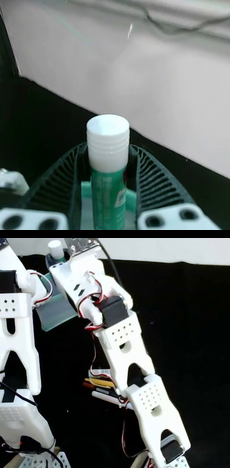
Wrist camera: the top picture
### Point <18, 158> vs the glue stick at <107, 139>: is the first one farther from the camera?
yes

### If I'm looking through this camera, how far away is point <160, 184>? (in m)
It's 0.095 meters away.

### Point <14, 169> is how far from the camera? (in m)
The depth is 0.430 meters.

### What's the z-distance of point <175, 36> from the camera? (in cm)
Point <175, 36> sits about 28.9 centimeters away.

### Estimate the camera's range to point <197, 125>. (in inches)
That's 14.0 inches.

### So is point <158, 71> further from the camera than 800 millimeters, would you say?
no

